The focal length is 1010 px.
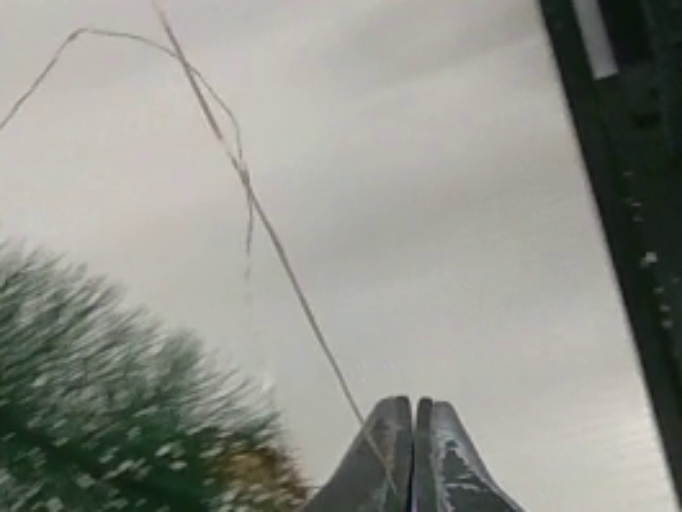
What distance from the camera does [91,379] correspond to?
35.3 centimetres

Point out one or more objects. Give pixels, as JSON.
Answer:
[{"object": "thin wire string", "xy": [184, 63]}]

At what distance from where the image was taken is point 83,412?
346mm

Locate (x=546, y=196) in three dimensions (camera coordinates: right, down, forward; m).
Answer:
(0.100, -0.028, 0.481)

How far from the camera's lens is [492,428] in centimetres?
44.6

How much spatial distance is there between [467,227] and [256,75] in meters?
0.17

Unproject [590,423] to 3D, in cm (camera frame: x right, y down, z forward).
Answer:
(10.9, 7.3, 42.9)

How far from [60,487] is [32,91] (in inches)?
14.92

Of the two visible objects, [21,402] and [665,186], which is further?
[665,186]

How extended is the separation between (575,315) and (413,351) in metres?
0.08

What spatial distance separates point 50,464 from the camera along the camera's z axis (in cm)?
33.7

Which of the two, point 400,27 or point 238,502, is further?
point 400,27

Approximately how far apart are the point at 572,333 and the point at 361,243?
0.12 m

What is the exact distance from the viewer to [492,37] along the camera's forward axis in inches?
20.85

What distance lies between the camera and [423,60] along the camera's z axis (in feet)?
1.78

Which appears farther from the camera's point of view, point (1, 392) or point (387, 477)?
point (1, 392)

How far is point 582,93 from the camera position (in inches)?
19.54

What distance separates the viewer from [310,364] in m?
0.50
